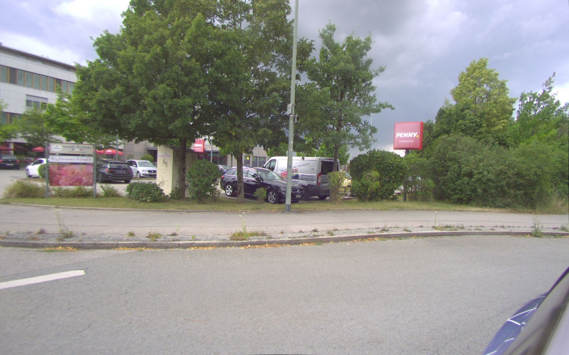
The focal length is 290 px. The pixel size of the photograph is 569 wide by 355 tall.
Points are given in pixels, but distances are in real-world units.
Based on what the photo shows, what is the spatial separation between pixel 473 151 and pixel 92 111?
15.1 m

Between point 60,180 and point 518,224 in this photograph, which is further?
point 60,180

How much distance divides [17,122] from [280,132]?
3647 cm

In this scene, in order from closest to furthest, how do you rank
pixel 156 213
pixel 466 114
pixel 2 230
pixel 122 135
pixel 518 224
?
pixel 2 230, pixel 156 213, pixel 518 224, pixel 122 135, pixel 466 114

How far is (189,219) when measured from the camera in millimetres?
7065

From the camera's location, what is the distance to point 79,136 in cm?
1988

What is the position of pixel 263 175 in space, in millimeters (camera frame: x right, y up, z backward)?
(-907, -74, -15052)

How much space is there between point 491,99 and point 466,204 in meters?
13.2

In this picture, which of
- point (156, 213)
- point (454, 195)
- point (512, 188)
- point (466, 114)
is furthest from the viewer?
point (466, 114)

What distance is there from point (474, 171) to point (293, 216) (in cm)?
857

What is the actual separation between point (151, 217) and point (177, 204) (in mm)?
1757

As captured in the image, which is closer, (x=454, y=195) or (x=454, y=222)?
(x=454, y=222)

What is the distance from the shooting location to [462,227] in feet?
25.0

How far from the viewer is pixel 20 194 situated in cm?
967

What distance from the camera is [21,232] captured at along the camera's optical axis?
18.2 feet

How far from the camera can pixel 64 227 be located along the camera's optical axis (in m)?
5.91

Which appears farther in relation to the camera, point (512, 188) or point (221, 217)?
point (512, 188)

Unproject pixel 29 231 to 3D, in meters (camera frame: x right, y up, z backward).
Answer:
(-4.74, -1.04, -5.55)

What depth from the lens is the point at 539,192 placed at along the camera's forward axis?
11.5 m

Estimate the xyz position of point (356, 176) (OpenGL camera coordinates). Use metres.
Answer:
(3.58, -0.11, -13.86)

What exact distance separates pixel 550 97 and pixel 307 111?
15.5 meters

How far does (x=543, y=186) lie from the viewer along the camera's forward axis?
11.4m

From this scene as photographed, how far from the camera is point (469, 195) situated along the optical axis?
39.2 ft
